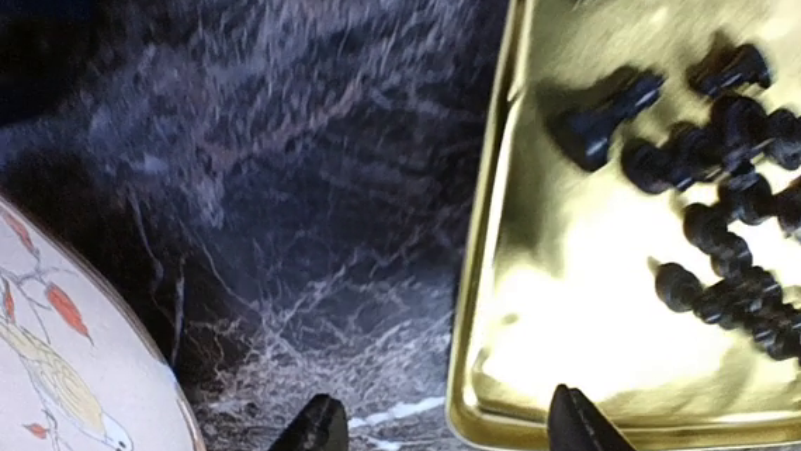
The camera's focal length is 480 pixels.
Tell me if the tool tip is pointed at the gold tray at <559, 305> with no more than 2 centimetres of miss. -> No.
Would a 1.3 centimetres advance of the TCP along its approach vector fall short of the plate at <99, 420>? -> Yes.
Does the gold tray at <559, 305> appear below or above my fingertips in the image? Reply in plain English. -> In the image, the gold tray at <559, 305> is above the fingertips.
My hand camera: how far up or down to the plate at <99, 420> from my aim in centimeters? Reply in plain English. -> About 7.7 centimetres down.
